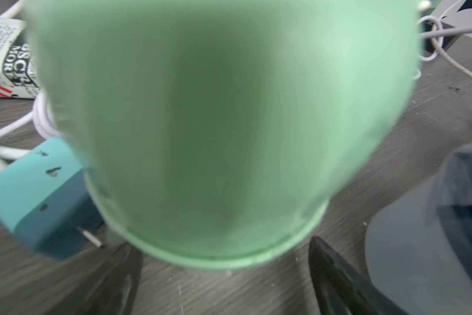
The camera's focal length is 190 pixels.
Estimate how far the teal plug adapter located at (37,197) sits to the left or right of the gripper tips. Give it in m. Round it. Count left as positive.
0.08
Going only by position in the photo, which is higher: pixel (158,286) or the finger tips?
the finger tips
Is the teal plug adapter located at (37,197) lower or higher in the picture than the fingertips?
higher
